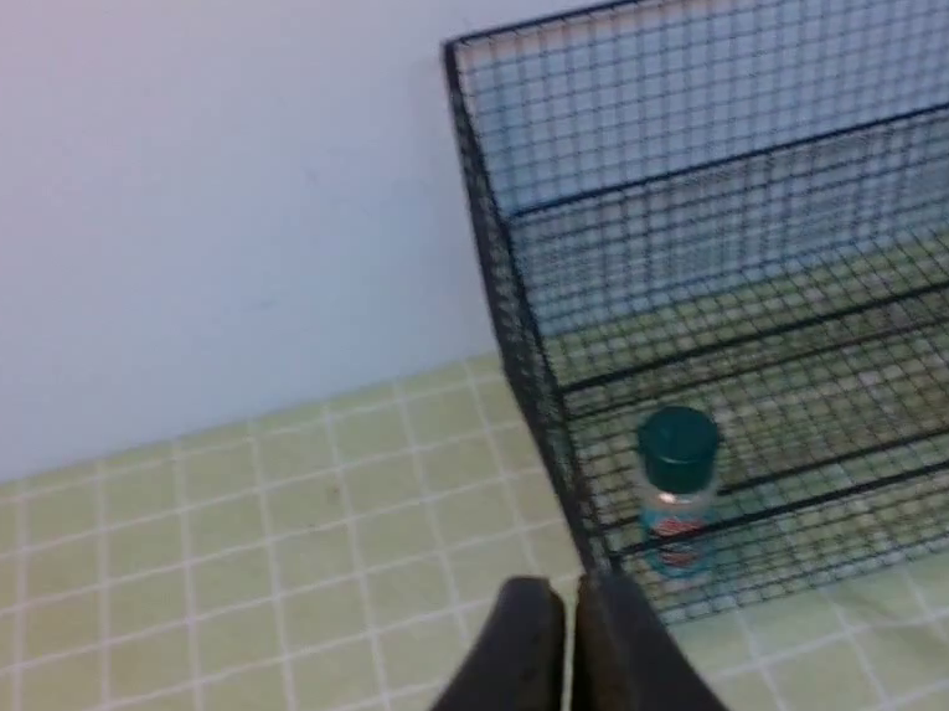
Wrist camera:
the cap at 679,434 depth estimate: 50.5 centimeters
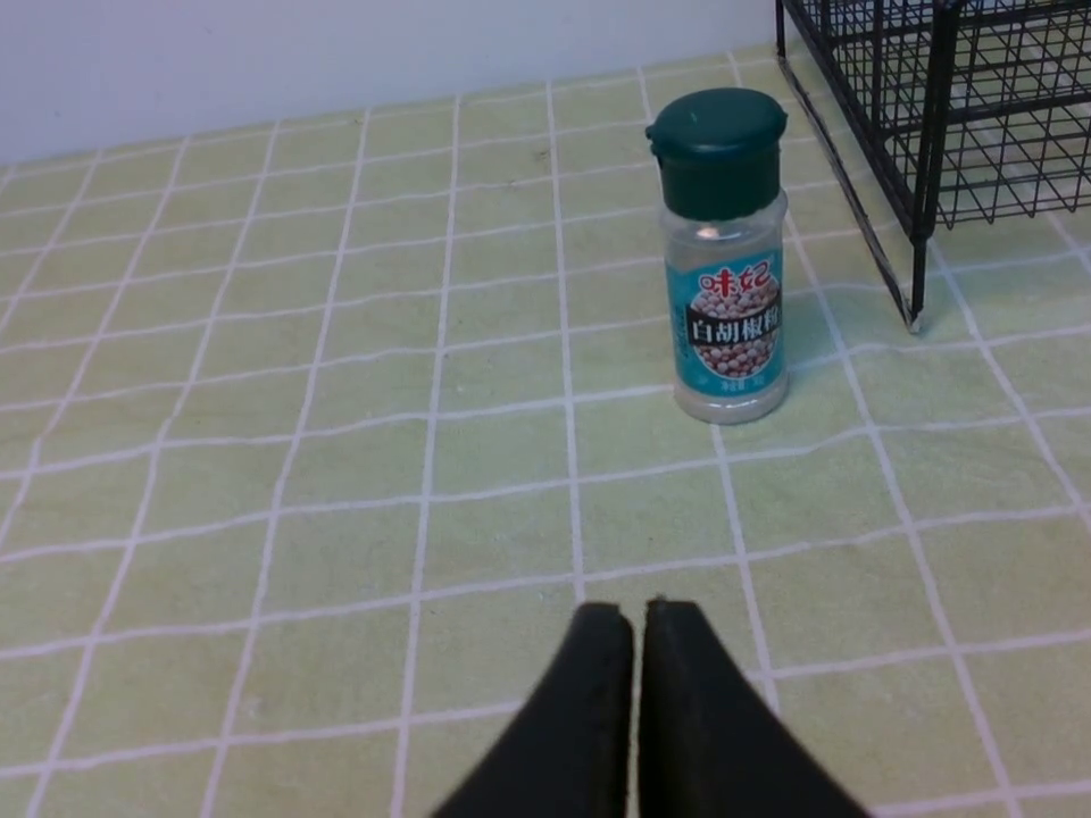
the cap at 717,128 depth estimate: 28.0 centimeters
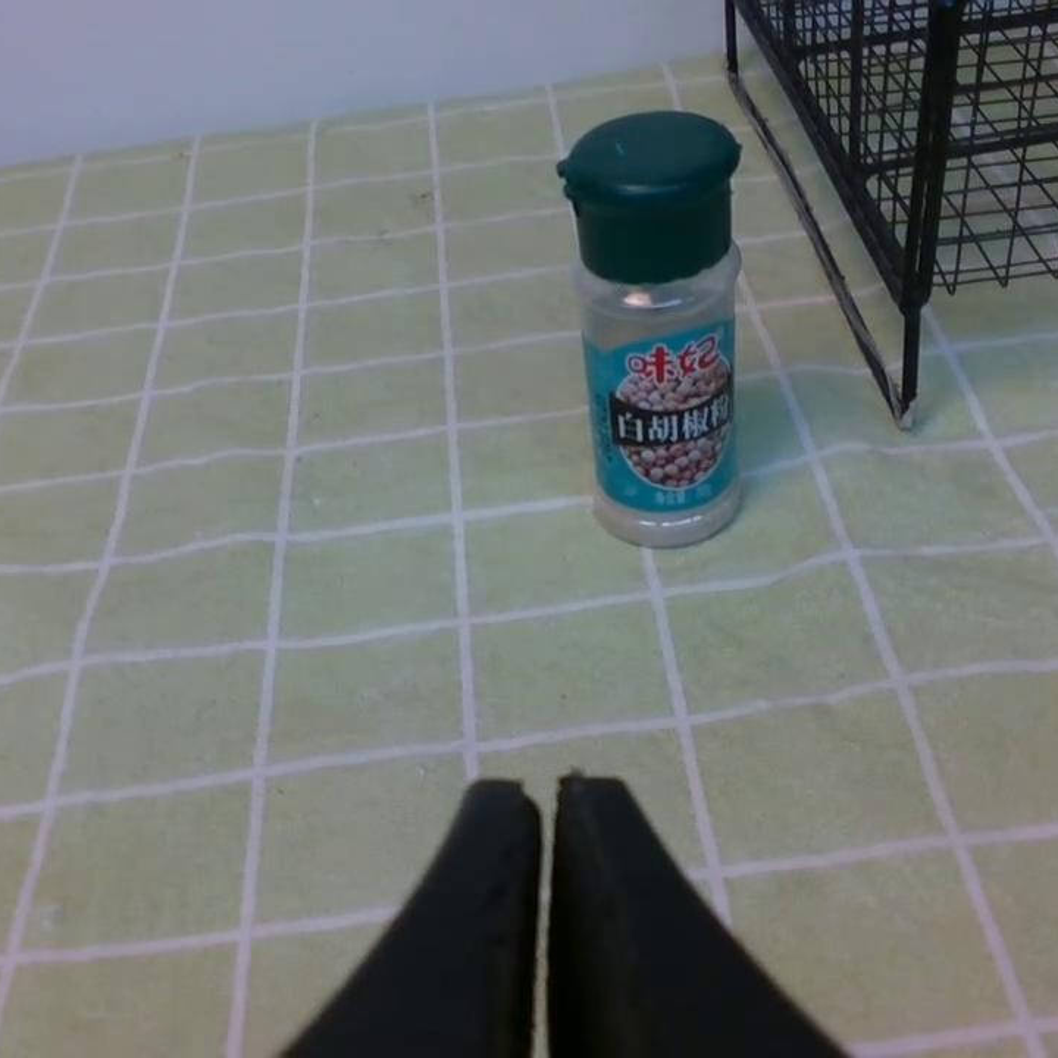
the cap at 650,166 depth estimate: 27.8 centimeters
